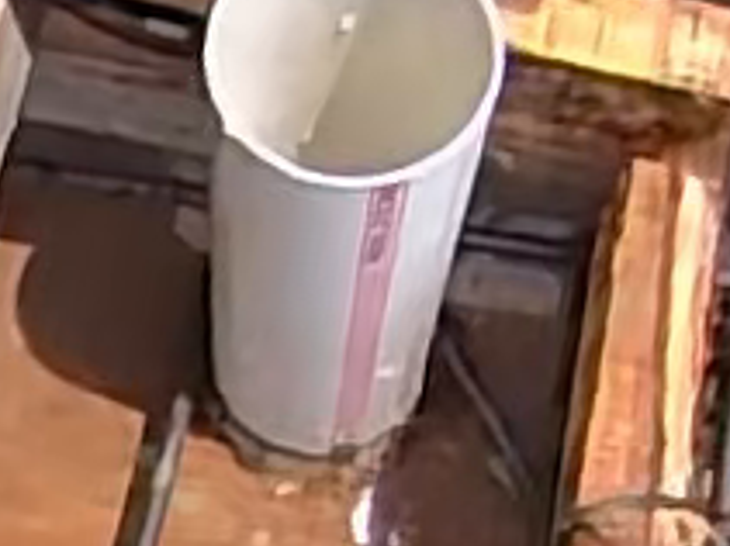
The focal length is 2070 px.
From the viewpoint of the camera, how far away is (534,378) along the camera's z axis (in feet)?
2.831

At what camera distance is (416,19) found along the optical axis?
0.691 m

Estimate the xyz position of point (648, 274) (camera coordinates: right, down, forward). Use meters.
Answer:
(0.094, 0.001, 0.702)

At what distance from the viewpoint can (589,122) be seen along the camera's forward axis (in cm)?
76.3

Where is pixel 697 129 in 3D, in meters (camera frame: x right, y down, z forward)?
(0.117, -0.050, 0.747)

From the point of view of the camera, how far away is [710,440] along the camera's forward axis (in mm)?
705

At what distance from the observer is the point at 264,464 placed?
0.858 meters

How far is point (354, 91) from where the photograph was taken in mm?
734

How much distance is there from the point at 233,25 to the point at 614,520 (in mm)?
198

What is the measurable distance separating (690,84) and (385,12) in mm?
115

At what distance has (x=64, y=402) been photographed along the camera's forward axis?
2.887 ft

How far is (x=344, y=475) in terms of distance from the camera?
872mm

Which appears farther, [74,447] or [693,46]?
[74,447]

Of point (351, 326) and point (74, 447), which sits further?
point (74, 447)

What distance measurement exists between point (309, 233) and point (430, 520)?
0.813ft

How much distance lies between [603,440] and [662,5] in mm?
162

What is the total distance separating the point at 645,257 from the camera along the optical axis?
706 millimetres

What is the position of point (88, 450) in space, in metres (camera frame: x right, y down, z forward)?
(-0.117, 0.076, 0.870)

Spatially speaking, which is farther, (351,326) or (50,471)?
(50,471)

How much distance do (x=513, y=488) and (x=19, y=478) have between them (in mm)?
208

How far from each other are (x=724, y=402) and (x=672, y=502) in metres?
0.055
